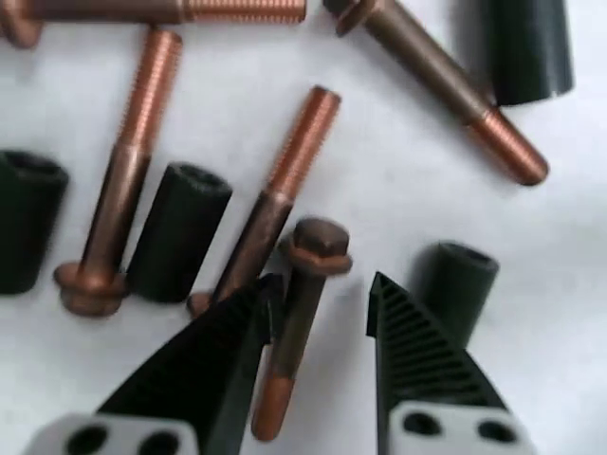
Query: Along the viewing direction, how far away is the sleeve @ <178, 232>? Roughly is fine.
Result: 5 in.
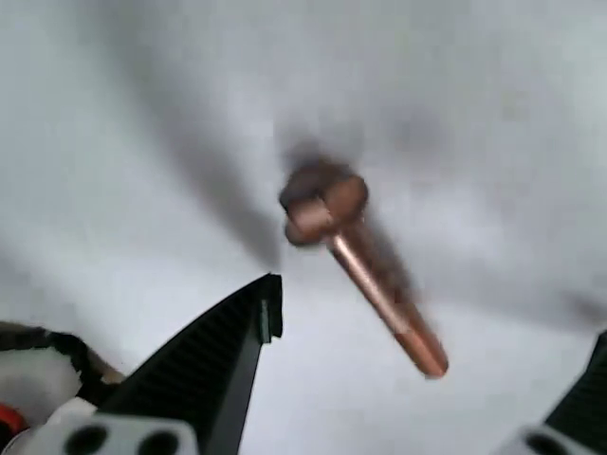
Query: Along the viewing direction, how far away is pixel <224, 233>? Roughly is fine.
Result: 5 in.
